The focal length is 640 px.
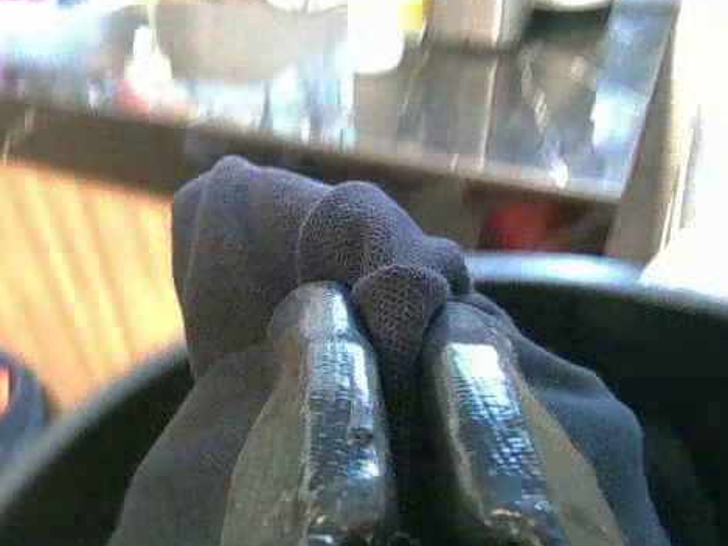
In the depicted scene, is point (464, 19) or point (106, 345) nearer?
point (464, 19)

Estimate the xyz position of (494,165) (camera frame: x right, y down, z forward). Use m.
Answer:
(0.093, -0.077, 0.446)

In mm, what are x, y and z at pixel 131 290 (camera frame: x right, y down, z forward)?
(-295, 24, 773)

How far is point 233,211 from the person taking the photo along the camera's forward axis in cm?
13.0

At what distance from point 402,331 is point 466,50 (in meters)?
0.626

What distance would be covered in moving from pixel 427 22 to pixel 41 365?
79.2 centimetres

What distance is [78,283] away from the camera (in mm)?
814

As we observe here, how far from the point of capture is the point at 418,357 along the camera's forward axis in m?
0.080

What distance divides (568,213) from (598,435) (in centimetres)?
34.3

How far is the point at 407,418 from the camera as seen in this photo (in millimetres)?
77

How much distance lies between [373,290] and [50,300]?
898 millimetres

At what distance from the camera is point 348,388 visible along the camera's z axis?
0.067 metres

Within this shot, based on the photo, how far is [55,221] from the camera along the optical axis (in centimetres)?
77.6

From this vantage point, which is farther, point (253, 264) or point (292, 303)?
point (253, 264)

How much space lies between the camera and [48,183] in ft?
2.476

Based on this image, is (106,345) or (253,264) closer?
(253,264)

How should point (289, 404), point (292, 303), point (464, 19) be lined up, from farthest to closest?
point (464, 19) > point (292, 303) > point (289, 404)

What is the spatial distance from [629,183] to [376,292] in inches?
15.48

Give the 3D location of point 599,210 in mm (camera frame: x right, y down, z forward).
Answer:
(155, -41, 415)

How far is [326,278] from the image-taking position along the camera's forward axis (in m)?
0.102

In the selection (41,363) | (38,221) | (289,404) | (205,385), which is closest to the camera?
(289,404)

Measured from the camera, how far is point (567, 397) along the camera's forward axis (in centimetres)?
11.3
